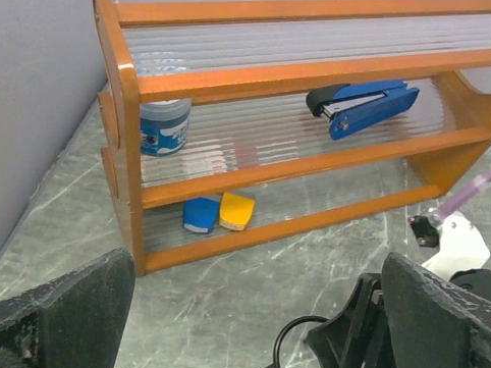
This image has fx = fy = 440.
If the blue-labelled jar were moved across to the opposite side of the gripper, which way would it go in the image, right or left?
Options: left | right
right
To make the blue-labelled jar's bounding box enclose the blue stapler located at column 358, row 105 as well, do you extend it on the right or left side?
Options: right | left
right
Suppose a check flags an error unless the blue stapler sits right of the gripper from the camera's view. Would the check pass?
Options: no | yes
yes
